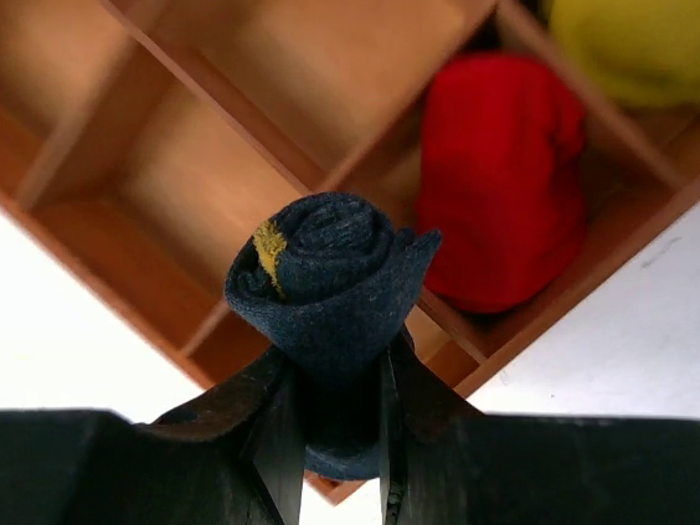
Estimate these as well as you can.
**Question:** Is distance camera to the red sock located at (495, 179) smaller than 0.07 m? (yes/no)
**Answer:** No

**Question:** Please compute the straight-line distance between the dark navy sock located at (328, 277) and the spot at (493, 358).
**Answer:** Approx. 0.090 m

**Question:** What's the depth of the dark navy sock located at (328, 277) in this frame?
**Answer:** Approx. 0.106 m

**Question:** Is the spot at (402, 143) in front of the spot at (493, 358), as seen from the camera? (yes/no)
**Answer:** No

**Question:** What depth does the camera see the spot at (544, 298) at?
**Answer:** Approx. 0.171 m

